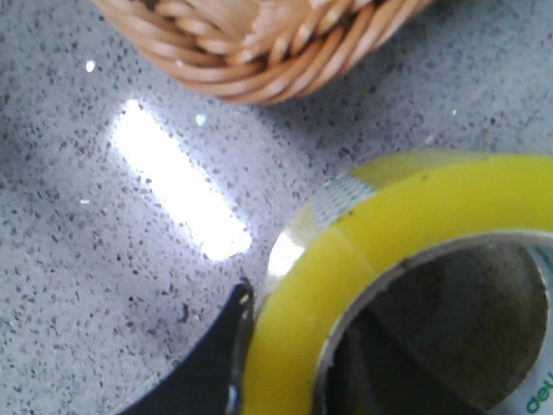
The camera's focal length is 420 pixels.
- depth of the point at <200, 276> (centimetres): 17
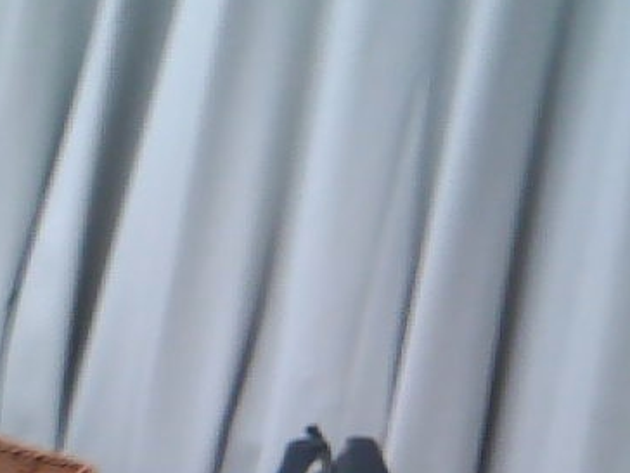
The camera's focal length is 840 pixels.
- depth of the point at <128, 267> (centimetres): 84
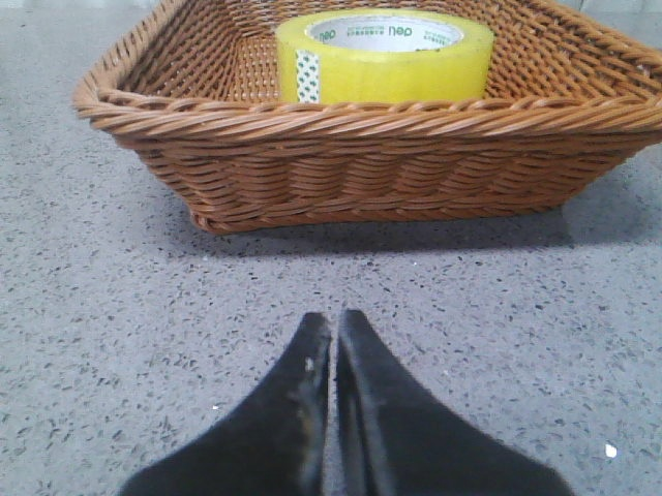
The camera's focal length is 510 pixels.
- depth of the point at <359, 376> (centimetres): 8
